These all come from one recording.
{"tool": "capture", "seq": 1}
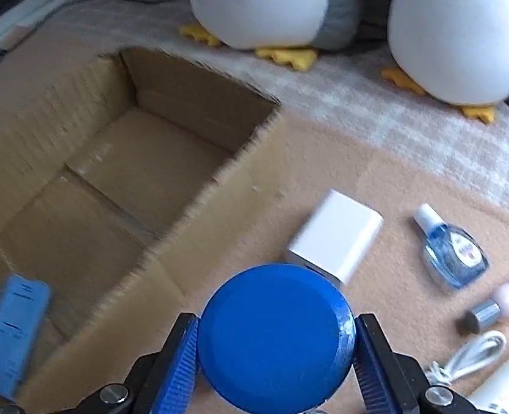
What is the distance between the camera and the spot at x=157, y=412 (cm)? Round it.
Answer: 7 centimetres
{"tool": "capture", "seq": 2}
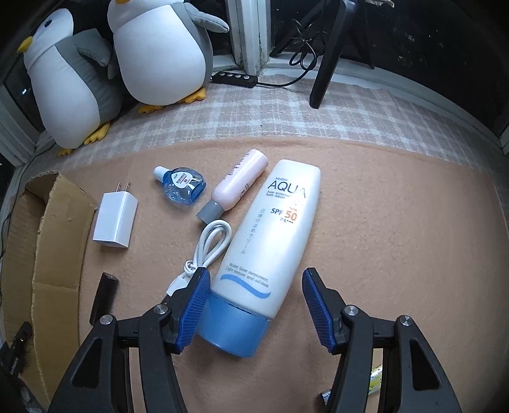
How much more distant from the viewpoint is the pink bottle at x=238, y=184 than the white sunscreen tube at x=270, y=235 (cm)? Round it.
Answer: 4 centimetres
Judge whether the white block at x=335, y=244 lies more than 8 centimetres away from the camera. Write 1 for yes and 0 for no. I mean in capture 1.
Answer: 1
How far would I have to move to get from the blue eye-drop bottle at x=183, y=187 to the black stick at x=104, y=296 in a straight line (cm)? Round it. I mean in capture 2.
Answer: 12 centimetres
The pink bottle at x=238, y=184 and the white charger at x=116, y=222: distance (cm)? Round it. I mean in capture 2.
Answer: 11 centimetres
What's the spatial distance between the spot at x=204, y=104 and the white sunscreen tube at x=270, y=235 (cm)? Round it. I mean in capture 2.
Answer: 20 centimetres
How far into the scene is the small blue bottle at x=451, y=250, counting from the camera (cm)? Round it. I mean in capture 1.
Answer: 19 centimetres
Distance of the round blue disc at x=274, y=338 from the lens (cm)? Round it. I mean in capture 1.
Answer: 10 centimetres
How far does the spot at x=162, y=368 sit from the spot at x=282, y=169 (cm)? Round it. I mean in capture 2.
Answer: 13 centimetres
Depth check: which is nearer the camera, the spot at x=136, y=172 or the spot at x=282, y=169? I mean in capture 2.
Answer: The spot at x=282, y=169
